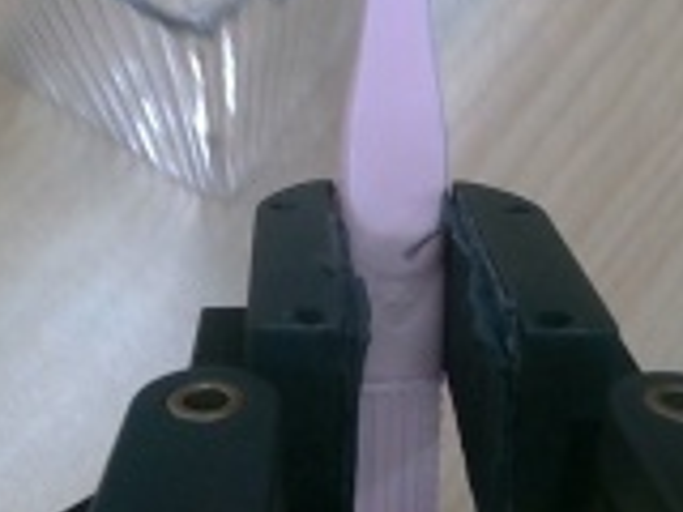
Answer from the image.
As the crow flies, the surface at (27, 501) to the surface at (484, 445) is 6.5 inches.
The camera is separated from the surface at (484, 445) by 3.5 inches.
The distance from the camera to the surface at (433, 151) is 4.6 inches.
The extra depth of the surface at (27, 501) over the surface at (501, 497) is 5.4 inches.
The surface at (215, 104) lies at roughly 6.9 inches from the camera.
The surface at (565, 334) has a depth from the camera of 3.1 inches.
